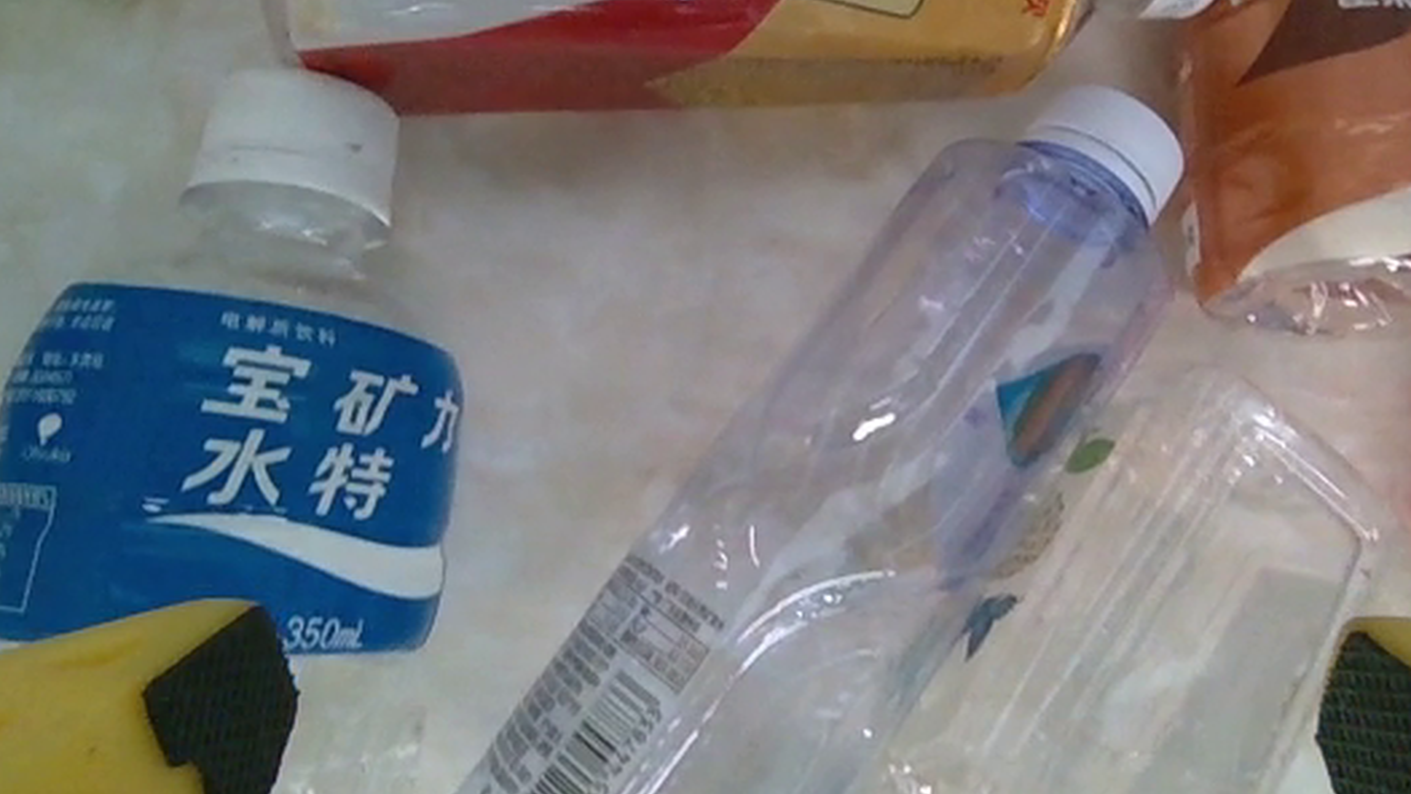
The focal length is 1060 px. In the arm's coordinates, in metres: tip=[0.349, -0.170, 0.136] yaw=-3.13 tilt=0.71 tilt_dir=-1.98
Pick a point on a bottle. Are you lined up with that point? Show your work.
Bottle: pixel (232, 417)
Where the gripper would land if it went straight down: (599, 558)
Offset right in the image: about -0.058 m
Offset up in the image: about 0.024 m
Image right, in the arm's axes = (cos(yaw), sin(yaw)) = (cos(-3.13), sin(-3.13)) = (-1.000, -0.012)
Image up, in the arm's axes = (-sin(yaw), cos(yaw)) = (0.012, -1.000)
Move = offset right * image right + offset up * image up = -0.058 * (-1.000, -0.012) + 0.024 * (0.012, -1.000) = (0.058, -0.023) m
Target = tip + move = (0.349, -0.170) + (0.058, -0.023) = (0.407, -0.193) m
Length of the move = sqrt(0.058^2 + (-0.023)^2) = 0.062 m
Lined up (within 0.02 m)? 0.062 >= 0.02, so no
